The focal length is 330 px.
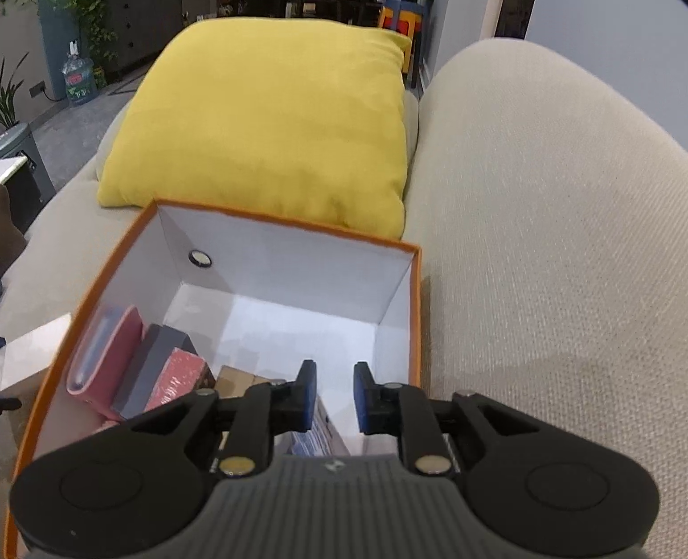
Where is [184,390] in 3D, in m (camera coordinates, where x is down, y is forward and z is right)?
(0.066, 0.175, -0.095)

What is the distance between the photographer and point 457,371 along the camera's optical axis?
19.6 cm

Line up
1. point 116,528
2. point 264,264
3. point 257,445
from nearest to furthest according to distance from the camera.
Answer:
1. point 116,528
2. point 257,445
3. point 264,264

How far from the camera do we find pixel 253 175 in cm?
35.5

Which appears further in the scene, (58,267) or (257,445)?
(58,267)

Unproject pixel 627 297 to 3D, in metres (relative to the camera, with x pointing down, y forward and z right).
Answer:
(0.007, 0.109, 0.127)

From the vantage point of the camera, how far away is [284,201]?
35.3 cm

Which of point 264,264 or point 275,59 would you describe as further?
point 275,59

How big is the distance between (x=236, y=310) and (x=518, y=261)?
25.3 cm

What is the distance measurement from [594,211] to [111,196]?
1.810 feet

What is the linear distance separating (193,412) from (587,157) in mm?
234

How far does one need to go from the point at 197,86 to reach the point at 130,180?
0.529ft

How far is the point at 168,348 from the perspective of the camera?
0.198 m

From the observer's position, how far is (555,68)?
22.0 cm

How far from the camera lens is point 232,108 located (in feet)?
1.199

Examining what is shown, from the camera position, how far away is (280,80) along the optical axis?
0.373 m

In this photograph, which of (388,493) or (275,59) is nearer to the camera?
(388,493)

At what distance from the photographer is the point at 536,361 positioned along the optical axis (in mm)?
145

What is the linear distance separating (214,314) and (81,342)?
15.3 centimetres

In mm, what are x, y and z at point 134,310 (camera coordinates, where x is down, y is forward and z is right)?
(20, 193, -141)

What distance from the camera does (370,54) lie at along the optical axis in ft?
1.329

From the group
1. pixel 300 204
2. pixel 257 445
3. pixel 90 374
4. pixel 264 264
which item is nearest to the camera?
pixel 257 445

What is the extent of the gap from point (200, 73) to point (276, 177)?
22.5 cm
